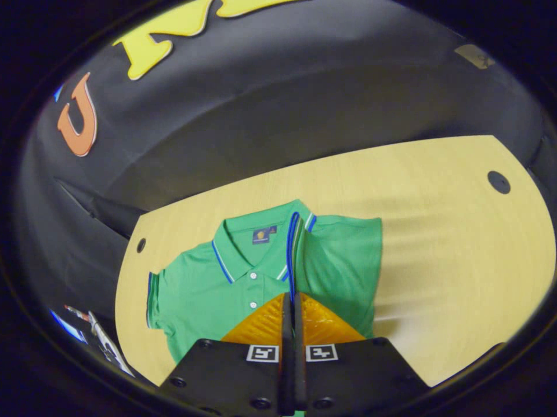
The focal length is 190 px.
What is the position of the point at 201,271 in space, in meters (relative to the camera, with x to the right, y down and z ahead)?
(-0.134, 0.120, 0.283)

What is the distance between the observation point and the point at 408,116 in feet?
0.721

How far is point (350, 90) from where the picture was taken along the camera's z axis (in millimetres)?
203

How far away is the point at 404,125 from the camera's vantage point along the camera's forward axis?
0.239 metres

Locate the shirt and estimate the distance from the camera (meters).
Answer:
(209, 290), 0.252 meters

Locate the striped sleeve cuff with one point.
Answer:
(293,249)

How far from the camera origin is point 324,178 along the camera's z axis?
0.990ft

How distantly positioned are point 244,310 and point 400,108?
413 mm

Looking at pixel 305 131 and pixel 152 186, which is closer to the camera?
pixel 305 131

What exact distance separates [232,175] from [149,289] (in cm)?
33.3

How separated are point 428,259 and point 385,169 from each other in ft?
0.565

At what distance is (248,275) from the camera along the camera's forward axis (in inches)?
9.53

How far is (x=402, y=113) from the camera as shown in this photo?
21.8 centimetres

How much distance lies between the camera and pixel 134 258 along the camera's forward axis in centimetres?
42.6

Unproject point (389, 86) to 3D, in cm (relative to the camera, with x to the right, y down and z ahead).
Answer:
(15.7, -20.7, 18.0)

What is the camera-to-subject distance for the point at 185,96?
8.53 inches

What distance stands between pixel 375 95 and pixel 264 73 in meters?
0.165

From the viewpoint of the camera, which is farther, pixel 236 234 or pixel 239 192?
pixel 239 192

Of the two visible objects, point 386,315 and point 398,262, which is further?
point 398,262
